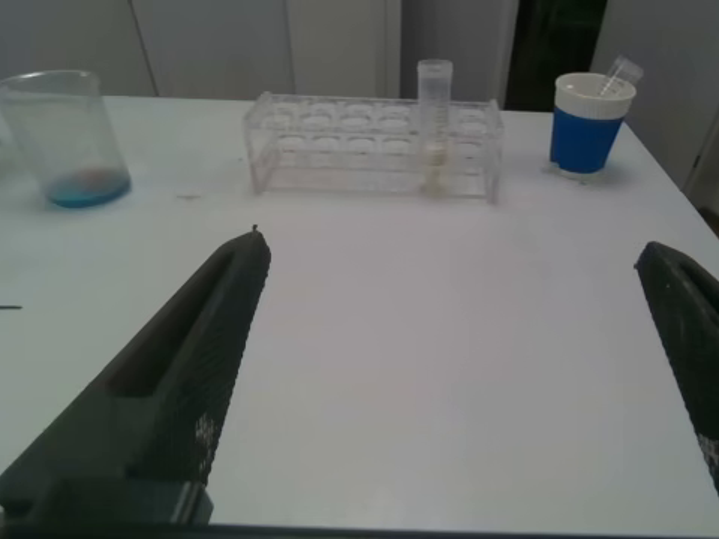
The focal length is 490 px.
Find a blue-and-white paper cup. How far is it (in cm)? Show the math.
Location: (587, 114)
Opposite edges: (588, 174), (597, 74)
Apparent span = sqrt((597 - 588)^2 + (174 - 74)^2) = 100 px
Real span ≈ 10.4 cm
Depth = focal length * real span / apparent span = 490 * 10.4 / 100 = 51.0 cm
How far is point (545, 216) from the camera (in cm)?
45.8
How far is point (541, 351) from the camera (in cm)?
33.0
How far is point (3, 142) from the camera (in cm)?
54.4
